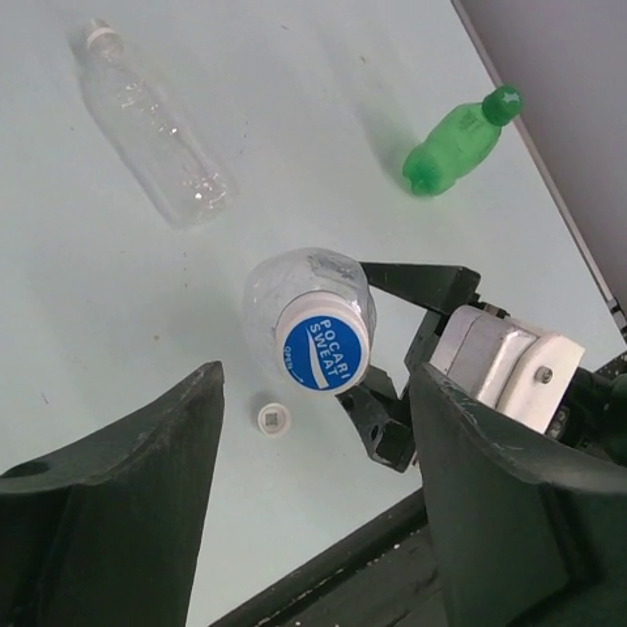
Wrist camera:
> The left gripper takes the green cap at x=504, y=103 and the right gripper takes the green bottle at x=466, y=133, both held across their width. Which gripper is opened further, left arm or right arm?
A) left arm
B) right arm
B) right arm
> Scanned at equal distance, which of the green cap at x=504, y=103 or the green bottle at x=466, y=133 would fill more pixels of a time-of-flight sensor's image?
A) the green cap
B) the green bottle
B) the green bottle
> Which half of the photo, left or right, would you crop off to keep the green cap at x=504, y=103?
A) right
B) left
B) left
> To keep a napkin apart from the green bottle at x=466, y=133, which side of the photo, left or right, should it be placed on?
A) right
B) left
B) left
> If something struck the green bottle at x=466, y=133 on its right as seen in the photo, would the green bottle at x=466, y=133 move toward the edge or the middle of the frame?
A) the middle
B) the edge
A) the middle
